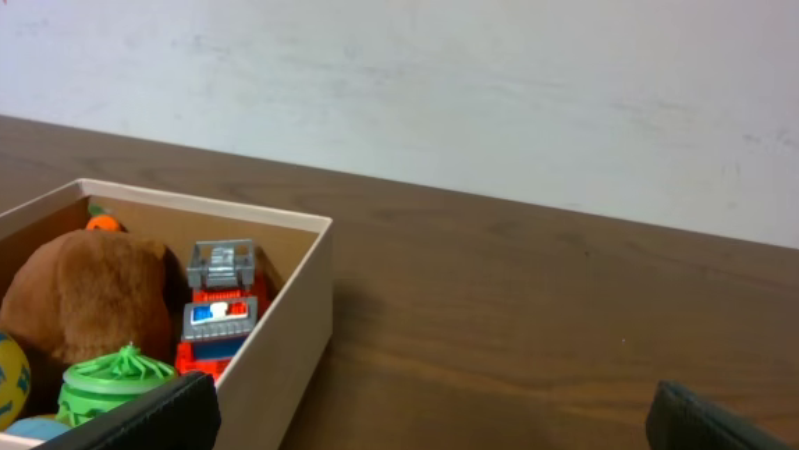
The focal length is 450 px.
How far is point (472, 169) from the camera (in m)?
0.59
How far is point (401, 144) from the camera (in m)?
0.59
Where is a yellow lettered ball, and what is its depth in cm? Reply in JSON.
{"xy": [7, 369], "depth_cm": 20.2}
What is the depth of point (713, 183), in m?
0.56
